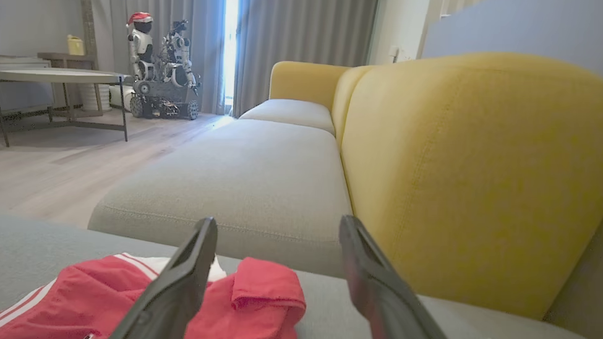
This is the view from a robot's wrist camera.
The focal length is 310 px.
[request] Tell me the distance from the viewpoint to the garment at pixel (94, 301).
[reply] Roughly 24.0cm.
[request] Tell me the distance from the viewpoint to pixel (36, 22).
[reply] Roughly 248.4cm.
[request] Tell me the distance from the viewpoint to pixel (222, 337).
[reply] Roughly 22.2cm.
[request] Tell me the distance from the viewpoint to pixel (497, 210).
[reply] Roughly 45.8cm.
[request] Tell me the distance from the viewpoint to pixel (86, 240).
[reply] Roughly 38.8cm.
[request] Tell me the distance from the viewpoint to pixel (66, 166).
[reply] Roughly 156.4cm.
